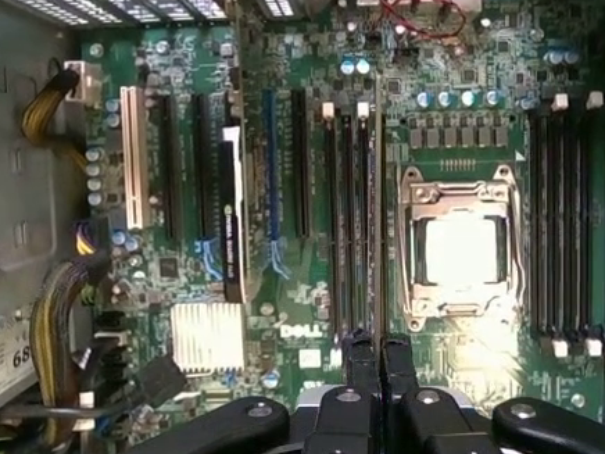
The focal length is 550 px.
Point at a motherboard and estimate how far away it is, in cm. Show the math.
Position in the image: (303, 185)
Edge pixels: (88, 218), (604, 195)
Size in the image = sqrt((604 - 88)^2 + (218 - 195)^2) = 517 px
Real size: about 32.0 cm
Depth = focal length * real size / size in the image = 550 * 32.0 / 517 = 34.0 cm
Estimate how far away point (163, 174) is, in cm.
33.7
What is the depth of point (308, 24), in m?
0.34
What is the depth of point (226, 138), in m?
0.28
